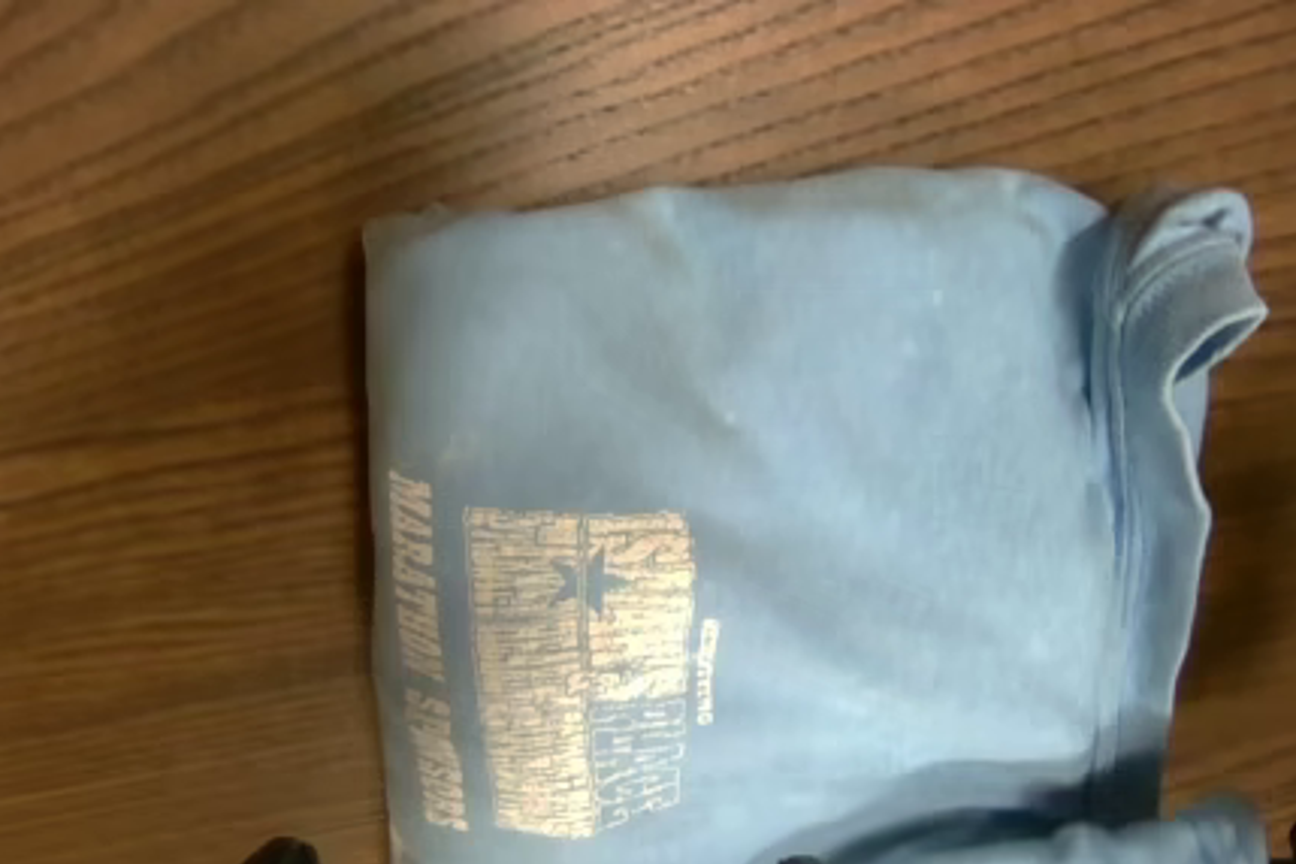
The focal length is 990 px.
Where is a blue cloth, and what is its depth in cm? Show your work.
Location: (793, 518)
Edges: (377, 621), (1199, 555)
Size in the image = √((1199 − 377)² + (621 − 555)²) = 825 px
Actual size ≈ 20.0 cm
Distance = focal length × actual size ÷ size in the image = 990 × 20.0 ÷ 825 = 24.0 cm
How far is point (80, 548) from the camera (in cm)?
25.6
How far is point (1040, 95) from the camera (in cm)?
23.2
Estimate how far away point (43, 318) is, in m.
0.234
